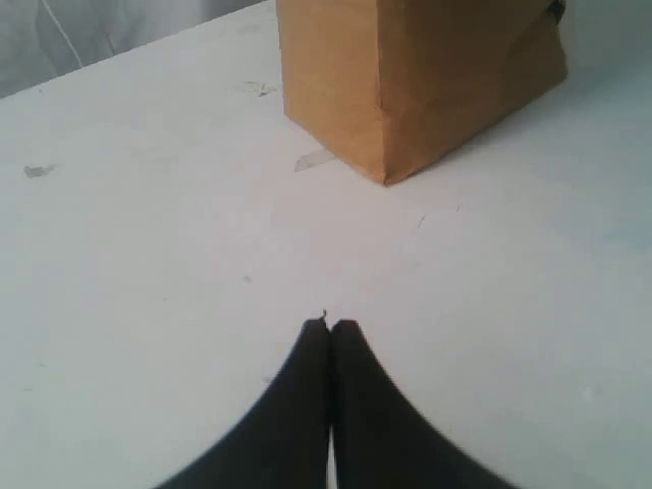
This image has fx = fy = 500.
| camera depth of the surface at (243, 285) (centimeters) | 32.4 |
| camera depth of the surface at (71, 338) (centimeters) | 32.0 |
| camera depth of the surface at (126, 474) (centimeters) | 24.6 |
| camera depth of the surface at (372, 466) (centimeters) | 6.3 |
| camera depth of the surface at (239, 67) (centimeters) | 58.5 |
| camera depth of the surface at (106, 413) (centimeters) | 27.4 |
